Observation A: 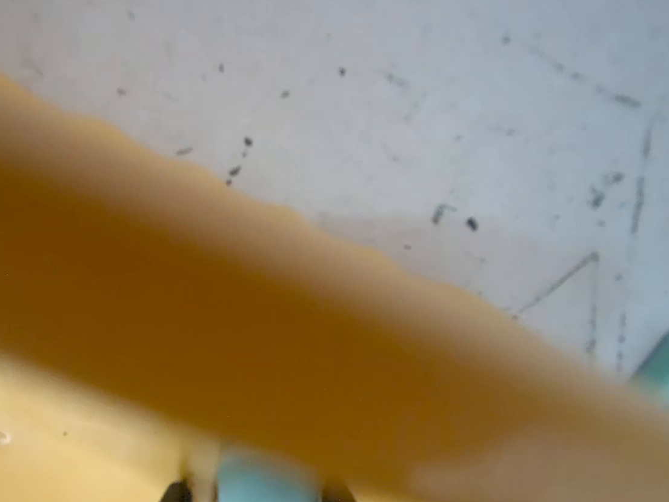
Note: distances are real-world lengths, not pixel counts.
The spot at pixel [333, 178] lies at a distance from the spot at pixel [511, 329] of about 5.0 centimeters.
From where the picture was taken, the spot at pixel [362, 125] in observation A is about 7.5 centimeters away.
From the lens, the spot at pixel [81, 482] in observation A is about 8.4 centimeters away.
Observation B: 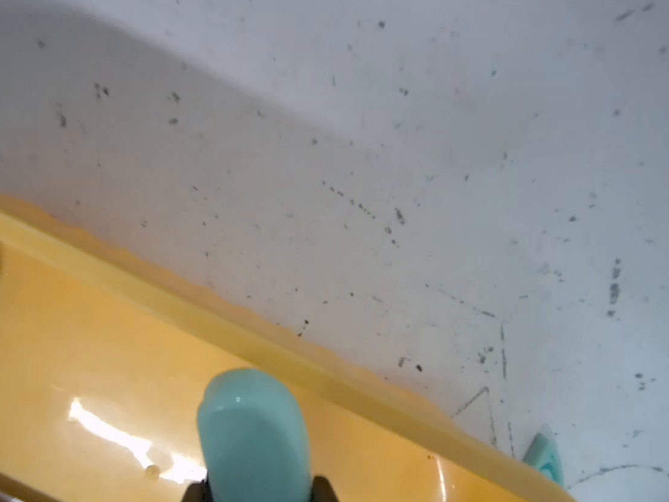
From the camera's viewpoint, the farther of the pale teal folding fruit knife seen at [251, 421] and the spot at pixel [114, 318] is the spot at pixel [114, 318].
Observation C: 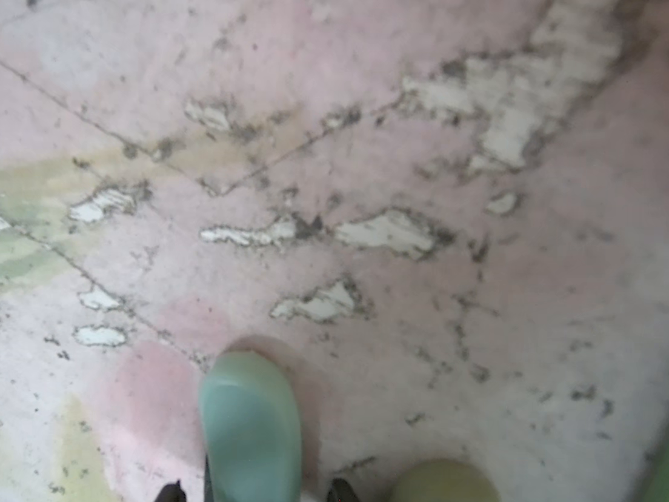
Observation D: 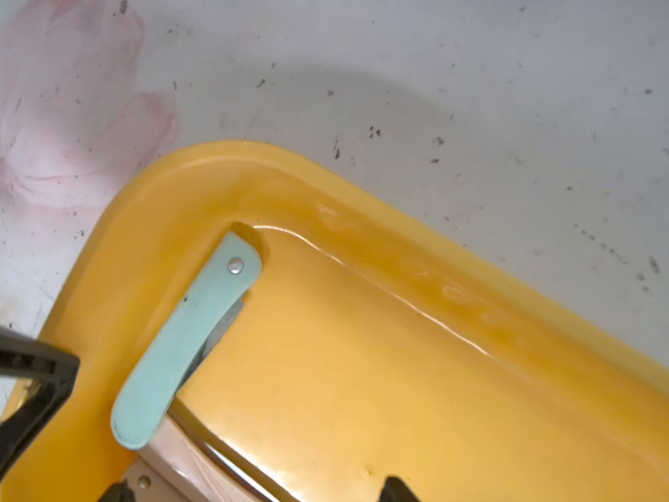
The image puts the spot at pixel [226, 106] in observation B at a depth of 13.9 centimeters.
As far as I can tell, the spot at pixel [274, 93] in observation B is 14.1 centimeters from the camera.
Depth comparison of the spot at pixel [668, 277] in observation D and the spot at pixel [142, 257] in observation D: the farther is the spot at pixel [668, 277] in observation D.
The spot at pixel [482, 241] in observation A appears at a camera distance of 8.7 centimeters.
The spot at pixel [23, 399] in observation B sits 13.2 centimeters from the camera.
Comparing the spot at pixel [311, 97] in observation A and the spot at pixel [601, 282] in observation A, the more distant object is the spot at pixel [601, 282] in observation A.
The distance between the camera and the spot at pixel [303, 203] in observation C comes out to 8.1 centimeters.
